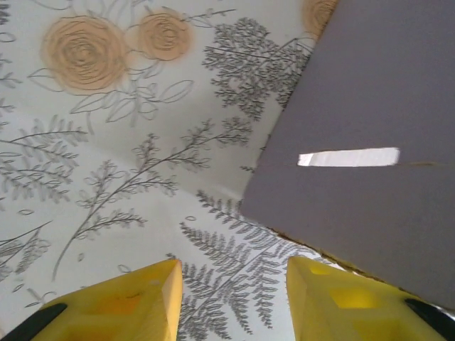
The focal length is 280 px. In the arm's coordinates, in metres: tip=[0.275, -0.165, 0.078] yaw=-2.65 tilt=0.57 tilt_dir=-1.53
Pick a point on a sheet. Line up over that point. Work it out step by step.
Sheet: pixel (141, 106)
Going straight down, the gripper lands at: (204, 239)
Gap right in the image: about -0.033 m
Gap up in the image: about 0.073 m
Image right, in the arm's axes = (cos(yaw), sin(yaw)) = (cos(-2.65), sin(-2.65)) = (-0.882, -0.472)
Image up, in the arm's axes = (-sin(yaw), cos(yaw)) = (0.472, -0.882)
Move = gap right * image right + gap up * image up = -0.033 * (-0.882, -0.472) + 0.073 * (0.472, -0.882) = (0.064, -0.049) m
Target = tip + move = (0.275, -0.165) + (0.064, -0.049) = (0.339, -0.214) m
Distance to move = sqrt(0.064^2 + (-0.049)^2) = 0.081 m
Lined up before moving (within 0.02 m)? 0.081 >= 0.02, so no
